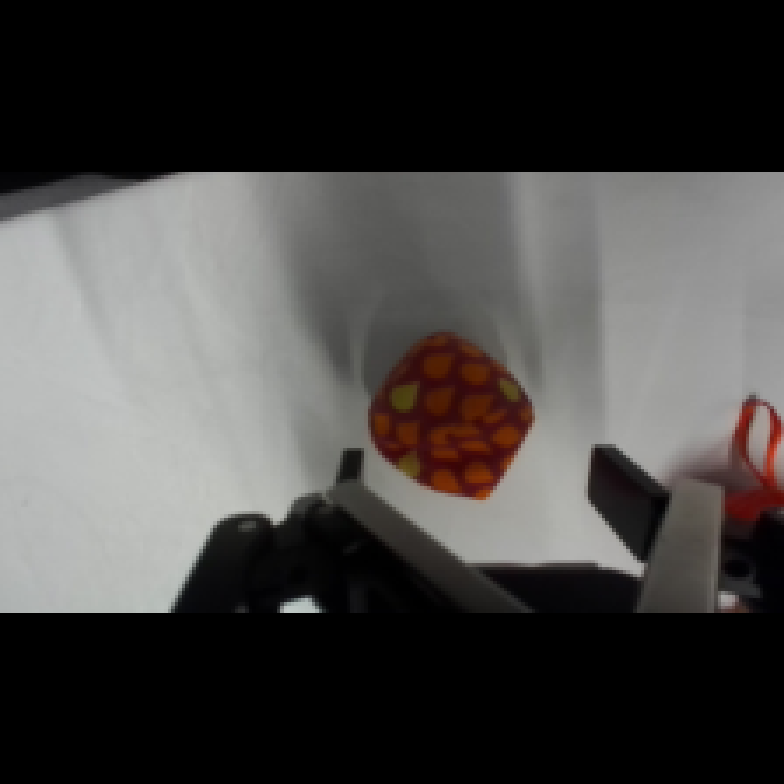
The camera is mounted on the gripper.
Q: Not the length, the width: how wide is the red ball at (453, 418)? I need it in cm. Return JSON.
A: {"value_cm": 6.0}
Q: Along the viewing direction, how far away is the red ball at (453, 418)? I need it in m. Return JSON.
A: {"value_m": 0.157}
